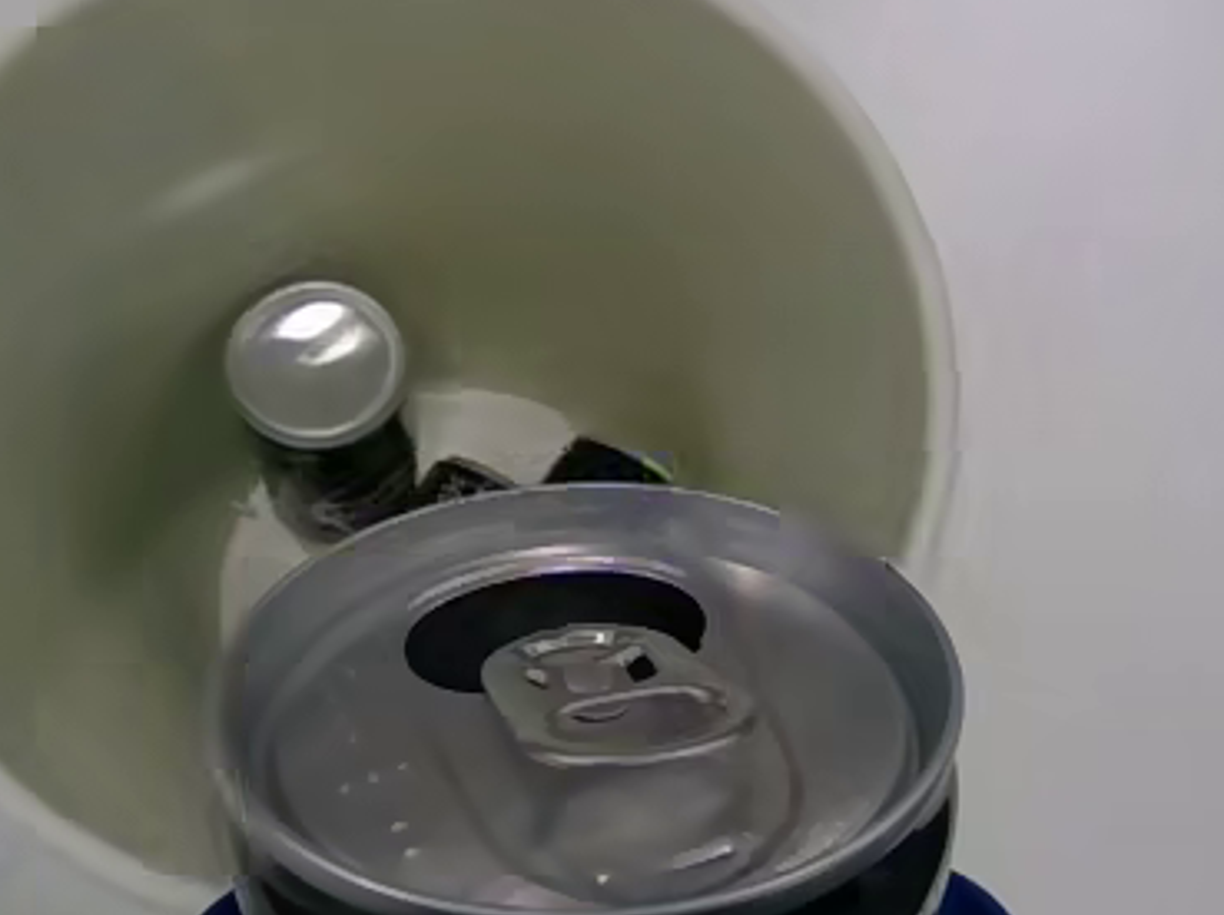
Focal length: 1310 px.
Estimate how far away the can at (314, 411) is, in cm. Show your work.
Actual size ≈ 4.3 cm
Endpoints: (257, 434), (402, 377)
Size in pixels = √((402 − 257)² + (434 − 377)²) = 156 px
Depth = focal length × actual size / size in pixels = 1310 × 4.3 / 156 = 36.1 cm
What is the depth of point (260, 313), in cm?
36.0
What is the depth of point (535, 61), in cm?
30.1
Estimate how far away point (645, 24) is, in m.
0.282
